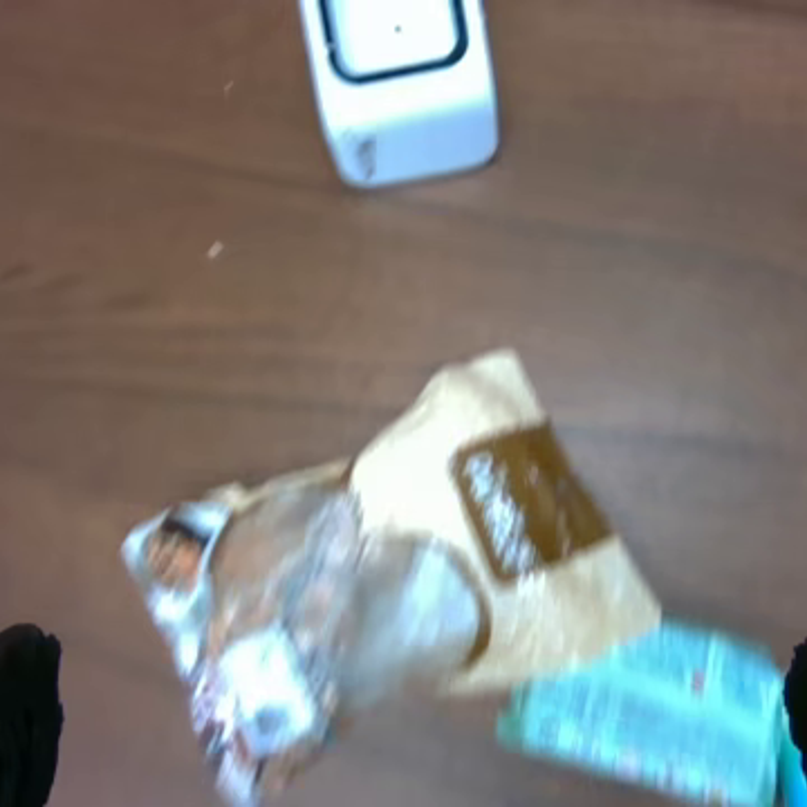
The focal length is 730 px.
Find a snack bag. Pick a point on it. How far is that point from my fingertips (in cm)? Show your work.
Where the fingertips would meet: pixel (440, 667), depth ≈ 9.5 cm
Snack bag: pixel (420, 570), depth ≈ 34.9 cm
Forward = object depth - fingertip depth = 34.9 - 9.5 = 25.4 cm
Right of the fingertips ≈ -1.0 cm
Down from the fingertips ≈ 4.7 cm
Straight-line distance = √(forward² + right² + down²) = √(25.4² + (-1.0)² + 4.7²) = 25.9 cm
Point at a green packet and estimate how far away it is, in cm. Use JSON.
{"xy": [664, 718], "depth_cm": 32.4}
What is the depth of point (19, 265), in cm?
43.8
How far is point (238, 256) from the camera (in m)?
0.424
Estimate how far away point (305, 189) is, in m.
0.429
